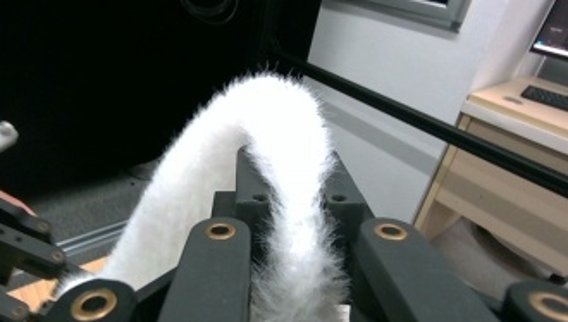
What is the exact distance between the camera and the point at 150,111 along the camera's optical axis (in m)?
1.577

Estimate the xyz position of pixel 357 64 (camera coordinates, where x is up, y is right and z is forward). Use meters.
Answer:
(0.381, 0.285, 1.493)

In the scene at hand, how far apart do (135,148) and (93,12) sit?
646mm

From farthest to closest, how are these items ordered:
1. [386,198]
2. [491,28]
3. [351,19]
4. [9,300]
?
[386,198]
[351,19]
[491,28]
[9,300]

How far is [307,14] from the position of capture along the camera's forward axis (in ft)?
4.105

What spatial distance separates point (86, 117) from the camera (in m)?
1.408

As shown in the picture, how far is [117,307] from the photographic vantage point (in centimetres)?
5.3

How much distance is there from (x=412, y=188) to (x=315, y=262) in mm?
1476

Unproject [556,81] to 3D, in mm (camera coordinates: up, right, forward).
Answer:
(328, 1119, 1621)

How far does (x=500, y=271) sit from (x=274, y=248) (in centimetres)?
186.3

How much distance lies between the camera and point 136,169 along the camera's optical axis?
5.894 ft

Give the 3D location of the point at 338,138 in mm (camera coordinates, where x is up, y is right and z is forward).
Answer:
(99, 234, 1669)

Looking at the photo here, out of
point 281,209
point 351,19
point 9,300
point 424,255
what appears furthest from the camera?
point 351,19

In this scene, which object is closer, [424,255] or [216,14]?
[424,255]

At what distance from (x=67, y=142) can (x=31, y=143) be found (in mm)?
129

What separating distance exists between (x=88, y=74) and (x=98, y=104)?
0.136m

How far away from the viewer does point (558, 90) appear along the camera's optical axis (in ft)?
4.687

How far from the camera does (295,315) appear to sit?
0.083 metres

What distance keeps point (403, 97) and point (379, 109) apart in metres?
0.304

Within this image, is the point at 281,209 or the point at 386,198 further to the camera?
the point at 386,198

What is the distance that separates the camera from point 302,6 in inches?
49.15

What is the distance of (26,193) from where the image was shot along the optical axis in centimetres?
144.2

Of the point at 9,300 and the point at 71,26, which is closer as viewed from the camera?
the point at 9,300
